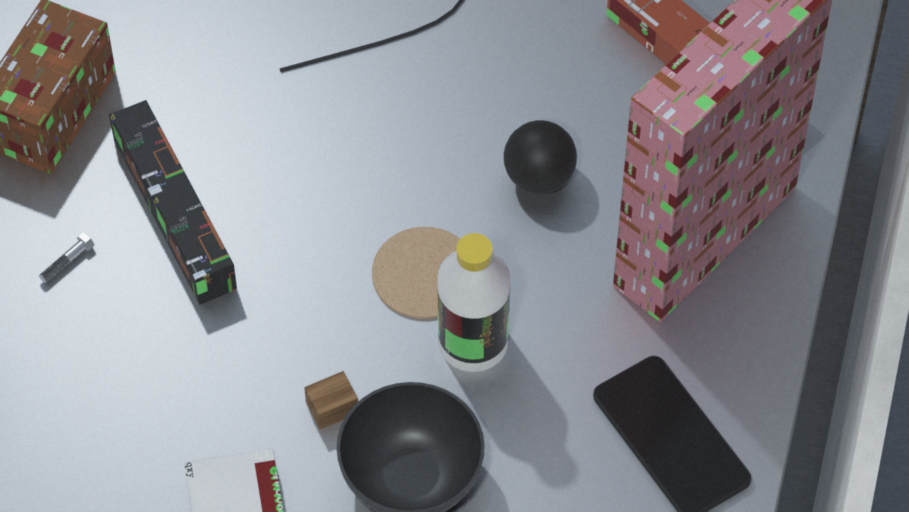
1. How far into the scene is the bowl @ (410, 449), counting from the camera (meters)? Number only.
2.39
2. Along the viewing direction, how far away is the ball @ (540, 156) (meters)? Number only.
2.48
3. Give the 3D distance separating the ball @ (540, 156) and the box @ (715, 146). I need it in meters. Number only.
0.24
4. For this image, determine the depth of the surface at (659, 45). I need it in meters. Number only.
2.59
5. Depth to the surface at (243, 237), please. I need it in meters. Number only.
2.51
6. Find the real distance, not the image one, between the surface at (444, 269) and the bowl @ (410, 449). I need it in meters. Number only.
0.16
